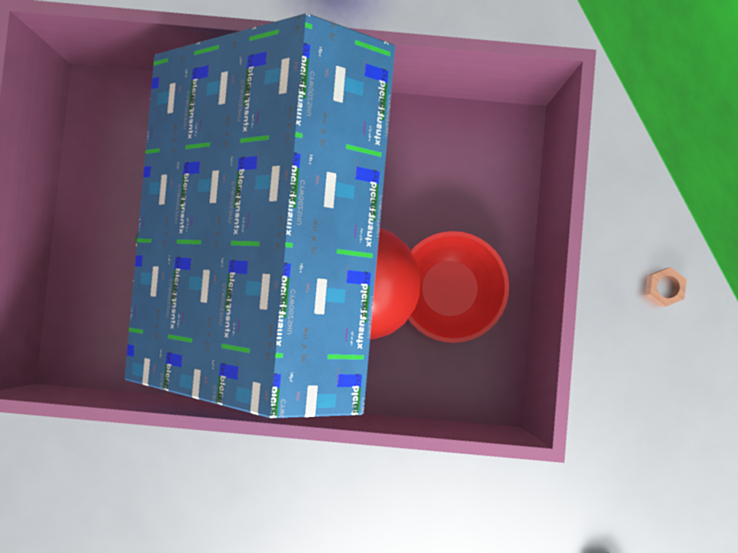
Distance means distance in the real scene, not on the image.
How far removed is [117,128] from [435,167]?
24.4 cm

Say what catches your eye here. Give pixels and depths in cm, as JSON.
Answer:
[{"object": "box", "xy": [262, 219], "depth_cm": 46.6}]

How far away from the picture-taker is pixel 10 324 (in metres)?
0.613

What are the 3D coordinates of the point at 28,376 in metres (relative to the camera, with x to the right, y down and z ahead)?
(-0.249, 0.073, 0.655)

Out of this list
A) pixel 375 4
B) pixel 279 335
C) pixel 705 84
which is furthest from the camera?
pixel 705 84

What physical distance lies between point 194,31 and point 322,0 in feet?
0.482

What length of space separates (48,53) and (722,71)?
0.735 m

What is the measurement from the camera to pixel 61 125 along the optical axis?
675mm

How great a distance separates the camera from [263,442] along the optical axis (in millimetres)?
671

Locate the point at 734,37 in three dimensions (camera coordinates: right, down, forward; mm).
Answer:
(389, -255, 953)

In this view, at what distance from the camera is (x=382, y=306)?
0.578m

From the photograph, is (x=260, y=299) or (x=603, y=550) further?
(x=603, y=550)

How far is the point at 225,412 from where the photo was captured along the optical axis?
59.0 cm

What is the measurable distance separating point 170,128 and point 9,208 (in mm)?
136

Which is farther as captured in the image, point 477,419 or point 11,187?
point 477,419

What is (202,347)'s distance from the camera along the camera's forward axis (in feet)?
1.633

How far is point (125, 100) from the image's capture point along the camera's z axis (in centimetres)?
68.2

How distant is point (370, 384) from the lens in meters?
0.671
